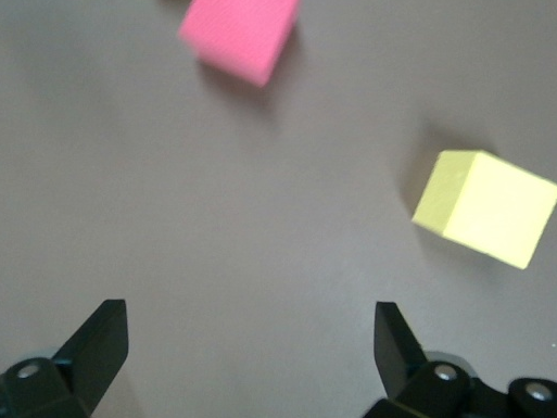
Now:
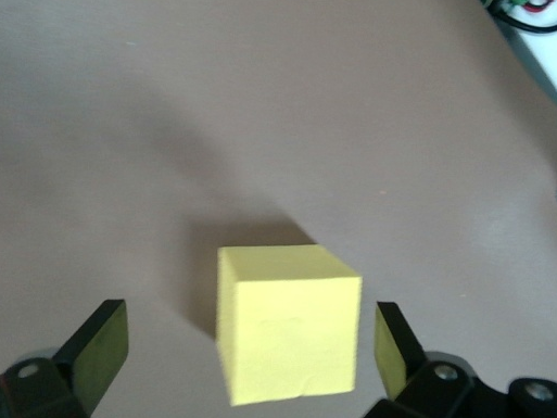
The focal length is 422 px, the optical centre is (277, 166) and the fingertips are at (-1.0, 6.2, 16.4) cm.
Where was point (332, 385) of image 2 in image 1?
[513, 258]
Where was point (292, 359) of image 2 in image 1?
[492, 224]
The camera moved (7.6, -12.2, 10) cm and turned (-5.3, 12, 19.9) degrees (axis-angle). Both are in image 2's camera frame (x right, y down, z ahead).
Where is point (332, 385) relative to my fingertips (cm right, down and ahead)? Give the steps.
Same point in image 1: (513, 258)
Lens distortion: small
With the camera's turn undone = (513, 258) rotated by (5.3, -12, -19.9) degrees = (417, 149)
Parallax in y = 149 − 385 = -236 px
Pixels from centre = 149 − 166 = -17 px
Depth = (focal length × move down − pixels from centre × move ahead) / parallax = (422 × (-12.2) − (-17) × 10) / (-236) = (-5148.4 − (-170)) / (-236) = -4978.4 / (-236) = 21.1 cm
Right of the camera ≈ 2.8 cm
Down from the camera ≈ 11.1 cm
From the fingertips = (right, down, depth) − fingertips = (2.8, 11.1, 21.1) − (-1.0, 6.2, 16.4) = (3.8, 4.9, 4.7) cm
Between the fingers? no
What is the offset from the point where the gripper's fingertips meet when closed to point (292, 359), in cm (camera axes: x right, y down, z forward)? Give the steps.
Same point in image 1: (492, 224)
Lens distortion: small
With the camera's turn undone = (492, 224) rotated by (5.3, -12, -19.9) degrees = (391, 126)
Parallax in y = 126 − 359 = -233 px
Pixels from centre = 126 − 166 = -40 px
Depth = (focal length × move down − pixels from centre × move ahead) / parallax = (422 × (-12.2) − (-40) × 10) / (-233) = (-5148.4 − (-400)) / (-233) = -4748.4 / (-233) = 20.4 cm
Right of the camera = (x − centre x) × depth / focal length = (292 − 277) × 20.4 / 422 = 0.7 cm
Down from the camera = (y − centre y) × depth / focal length = (359 − 166) × 20.4 / 422 = 9.3 cm
From the fingertips = (right, down, depth) − fingertips = (0.7, 9.3, 20.4) − (-1.0, 6.2, 16.4) = (1.7, 3.1, 4.0) cm
Between the fingers? no
